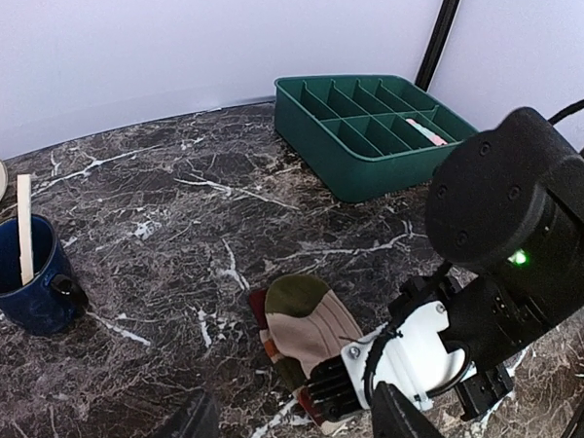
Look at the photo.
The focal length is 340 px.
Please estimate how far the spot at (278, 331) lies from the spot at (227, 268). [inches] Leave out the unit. 4
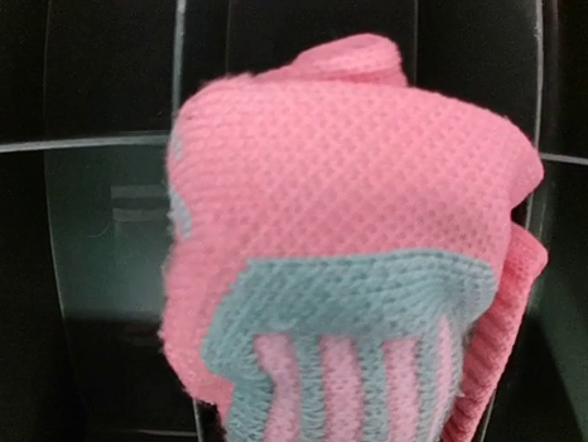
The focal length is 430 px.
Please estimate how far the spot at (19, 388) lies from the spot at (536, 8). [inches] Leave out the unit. 6
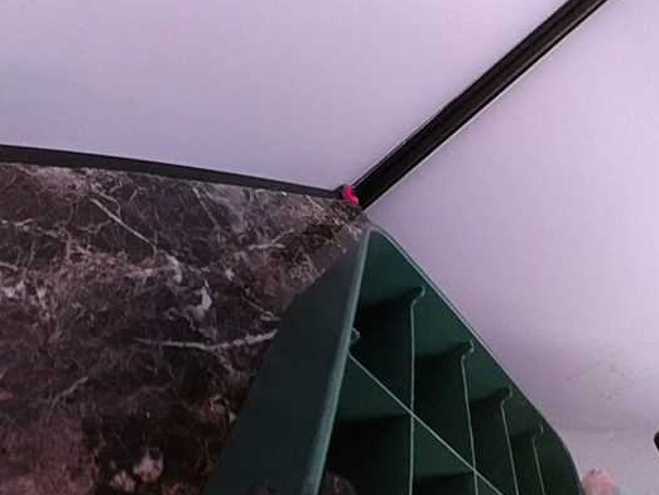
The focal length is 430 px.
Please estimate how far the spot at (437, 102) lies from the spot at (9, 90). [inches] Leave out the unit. 20
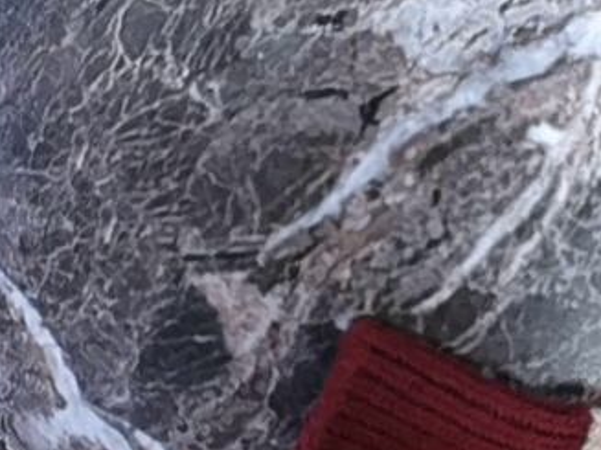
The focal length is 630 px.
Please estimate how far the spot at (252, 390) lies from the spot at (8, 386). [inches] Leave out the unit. 2
